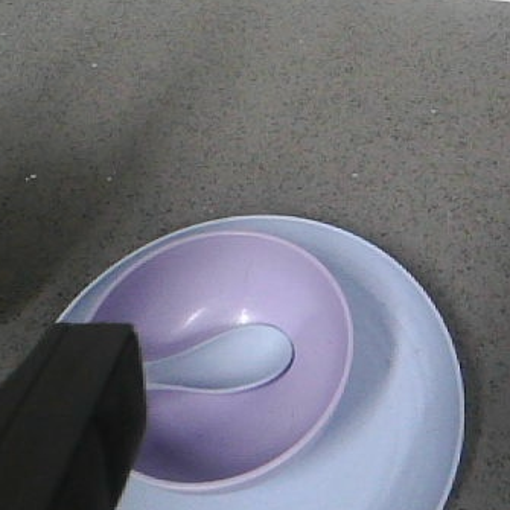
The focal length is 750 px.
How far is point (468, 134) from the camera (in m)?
0.522
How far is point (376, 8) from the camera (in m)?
0.626
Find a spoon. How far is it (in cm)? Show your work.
Location: (241, 358)
Edge pixels: (212, 337), (226, 391)
Size in pixels = sqrt((226 - 212)^2 + (391 - 337)^2) = 56 px
Physical size: about 3.0 cm
Depth = focal length * physical size / size in pixels = 750 * 3.0 / 56 = 40.2 cm
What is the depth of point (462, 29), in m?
0.601
